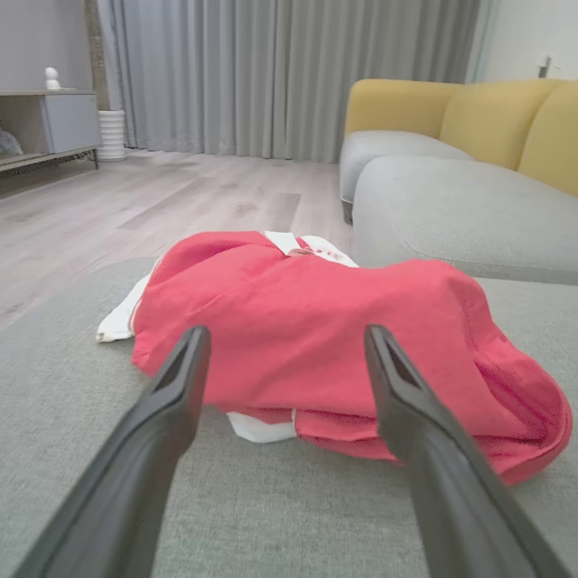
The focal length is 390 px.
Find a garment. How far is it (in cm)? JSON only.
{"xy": [325, 336], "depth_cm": 19.1}
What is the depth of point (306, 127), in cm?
339.9
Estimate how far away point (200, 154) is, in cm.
348.6
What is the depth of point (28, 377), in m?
0.268
